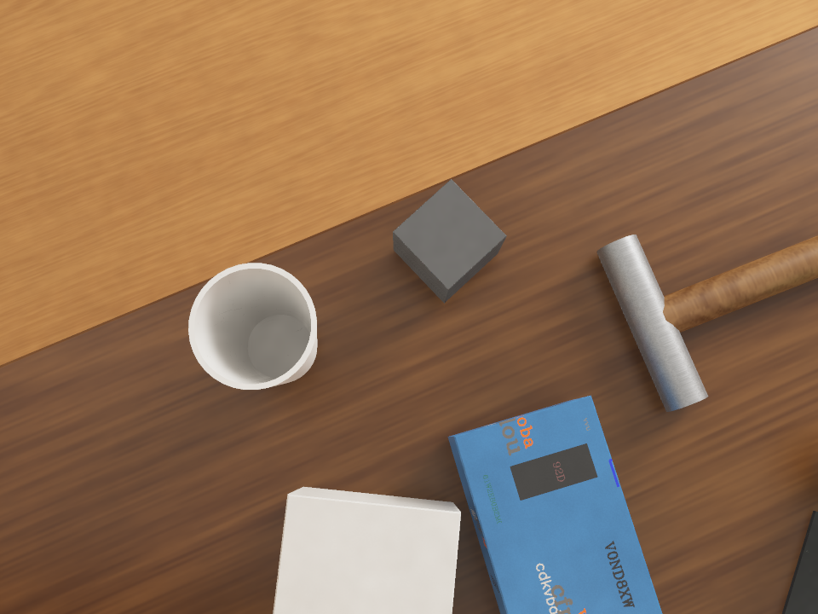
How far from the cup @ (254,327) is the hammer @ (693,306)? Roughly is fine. 276 millimetres
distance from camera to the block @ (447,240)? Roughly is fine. 491 millimetres
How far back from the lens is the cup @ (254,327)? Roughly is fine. 526 millimetres
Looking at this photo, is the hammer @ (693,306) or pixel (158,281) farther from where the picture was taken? pixel (158,281)
